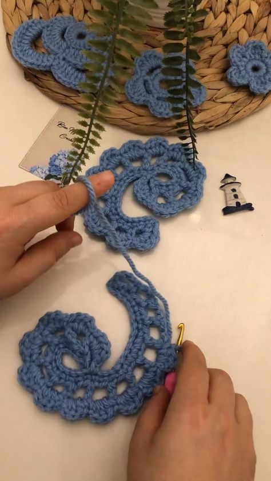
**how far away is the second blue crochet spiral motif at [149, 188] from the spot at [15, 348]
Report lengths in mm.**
The spot at [15, 348] and the second blue crochet spiral motif at [149, 188] sit about 159 millimetres from each other.

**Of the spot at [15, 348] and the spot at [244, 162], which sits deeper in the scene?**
Looking at the spot at [15, 348] and the spot at [244, 162], the one further back is the spot at [244, 162].

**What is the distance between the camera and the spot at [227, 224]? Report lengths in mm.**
The spot at [227, 224] has a depth from the camera of 472 millimetres.

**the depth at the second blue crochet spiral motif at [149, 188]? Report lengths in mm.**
Seen from the camera, the second blue crochet spiral motif at [149, 188] lies at a depth of 467 millimetres.

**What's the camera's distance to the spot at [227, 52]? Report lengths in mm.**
The camera is separated from the spot at [227, 52] by 500 millimetres.

